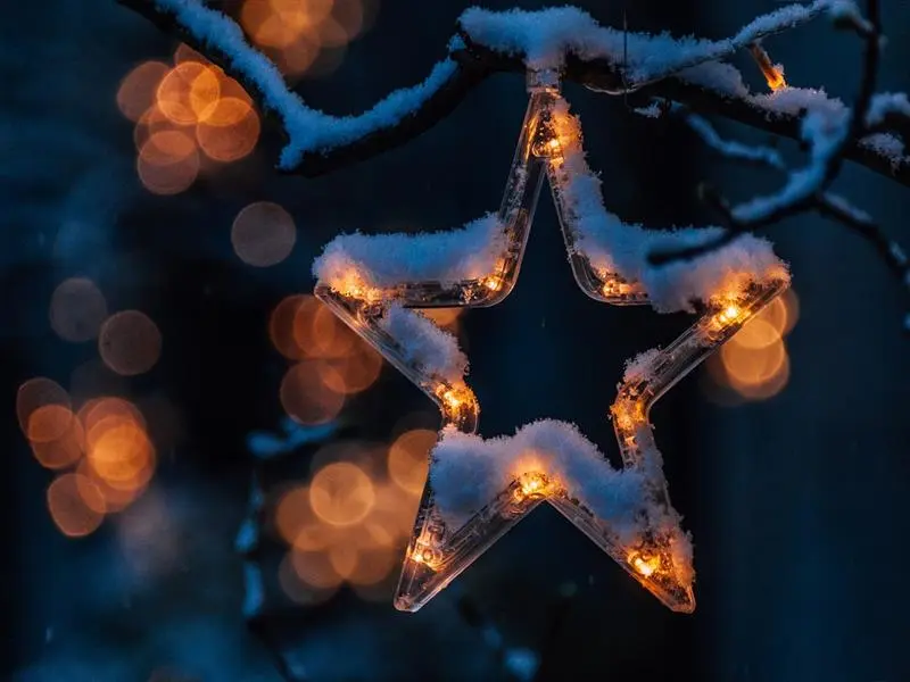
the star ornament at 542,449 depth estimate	0.561 m
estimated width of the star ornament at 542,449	0.195 m
